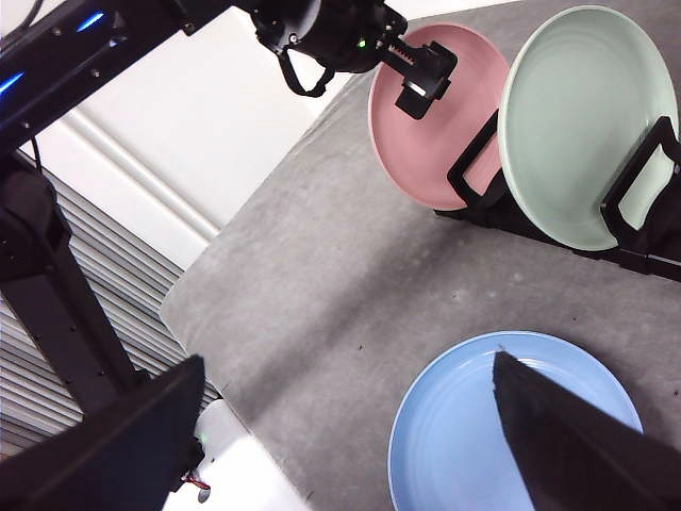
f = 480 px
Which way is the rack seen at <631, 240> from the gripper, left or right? Right.
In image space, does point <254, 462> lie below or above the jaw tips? In the photo, point <254, 462> is below the jaw tips.
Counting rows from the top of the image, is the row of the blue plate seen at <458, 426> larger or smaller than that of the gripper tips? The row number is larger for the blue plate seen at <458, 426>.
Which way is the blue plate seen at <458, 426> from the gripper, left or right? Right.
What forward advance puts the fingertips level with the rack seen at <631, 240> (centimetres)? 28.3 centimetres in the pointing direction.
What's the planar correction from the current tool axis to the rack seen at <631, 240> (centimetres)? In the gripper's frame, pointing the fingers straight at the rack seen at <631, 240> calls for a shift of 24.1 centimetres right and 6.6 centimetres down.
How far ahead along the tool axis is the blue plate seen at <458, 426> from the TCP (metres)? The blue plate seen at <458, 426> is 0.235 metres ahead.
